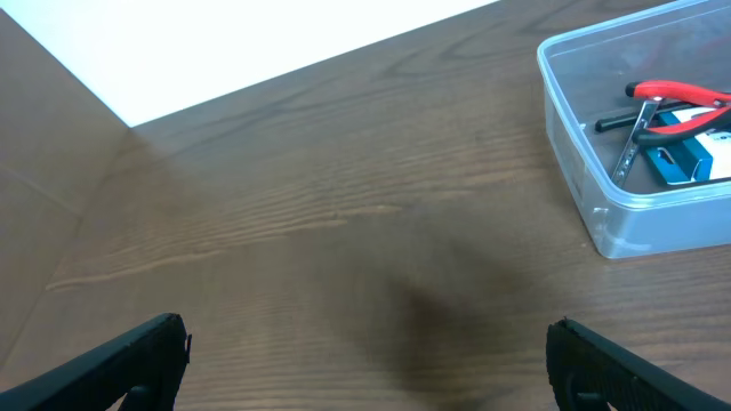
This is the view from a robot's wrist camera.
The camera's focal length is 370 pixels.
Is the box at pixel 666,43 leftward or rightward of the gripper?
Right, I think.

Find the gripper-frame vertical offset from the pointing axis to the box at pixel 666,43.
Should be 5.9 centimeters up.

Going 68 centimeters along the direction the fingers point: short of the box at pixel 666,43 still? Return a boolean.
False

